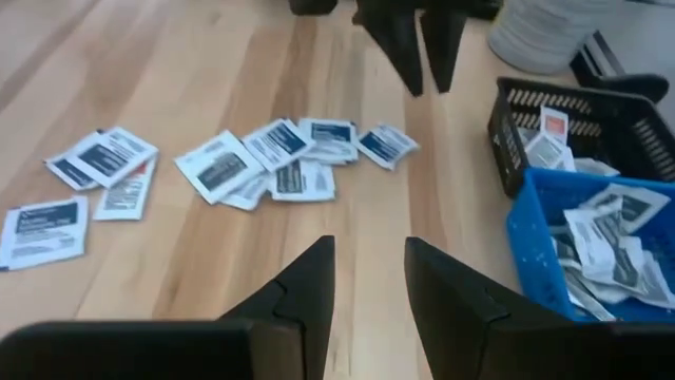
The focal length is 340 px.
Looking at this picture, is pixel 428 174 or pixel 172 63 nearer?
pixel 428 174

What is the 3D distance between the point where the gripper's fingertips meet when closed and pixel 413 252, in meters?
0.018

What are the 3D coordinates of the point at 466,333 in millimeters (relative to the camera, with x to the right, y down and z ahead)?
(25, 27, 66)

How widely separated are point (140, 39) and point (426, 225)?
35.2 centimetres

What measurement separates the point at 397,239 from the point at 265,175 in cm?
12.0

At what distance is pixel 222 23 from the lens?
1.298 ft

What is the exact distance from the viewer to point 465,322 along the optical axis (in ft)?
0.217

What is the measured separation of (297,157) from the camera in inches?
11.79

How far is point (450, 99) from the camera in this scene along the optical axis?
372mm

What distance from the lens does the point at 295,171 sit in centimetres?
29.1

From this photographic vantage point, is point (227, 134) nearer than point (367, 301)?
No

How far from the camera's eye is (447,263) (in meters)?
0.084

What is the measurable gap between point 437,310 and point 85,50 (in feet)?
1.379

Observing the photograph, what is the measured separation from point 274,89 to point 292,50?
6.9 centimetres

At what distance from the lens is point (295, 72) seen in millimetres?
366

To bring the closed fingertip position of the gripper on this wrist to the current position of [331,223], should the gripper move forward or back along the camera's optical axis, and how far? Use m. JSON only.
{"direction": "forward", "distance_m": 0.163}

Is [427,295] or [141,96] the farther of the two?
[141,96]

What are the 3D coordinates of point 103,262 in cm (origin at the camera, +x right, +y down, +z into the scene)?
(-16.0, 4.9, 23.3)

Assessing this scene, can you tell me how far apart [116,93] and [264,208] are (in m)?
0.188

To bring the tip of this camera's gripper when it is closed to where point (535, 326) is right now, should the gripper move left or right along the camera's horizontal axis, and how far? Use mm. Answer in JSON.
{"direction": "right", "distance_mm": 19}

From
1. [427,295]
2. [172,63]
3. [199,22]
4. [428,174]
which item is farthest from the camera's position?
[199,22]

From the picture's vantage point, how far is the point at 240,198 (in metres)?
0.272

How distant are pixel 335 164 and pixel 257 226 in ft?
0.291

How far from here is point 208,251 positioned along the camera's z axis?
0.247 m

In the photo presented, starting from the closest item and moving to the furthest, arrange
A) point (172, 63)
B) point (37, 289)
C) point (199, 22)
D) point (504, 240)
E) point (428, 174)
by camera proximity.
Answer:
point (37, 289) → point (504, 240) → point (428, 174) → point (172, 63) → point (199, 22)

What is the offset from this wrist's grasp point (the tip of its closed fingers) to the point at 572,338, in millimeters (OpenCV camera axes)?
(17, -1, -69)

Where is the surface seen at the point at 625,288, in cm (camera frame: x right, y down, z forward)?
(21.4, 7.2, 25.2)
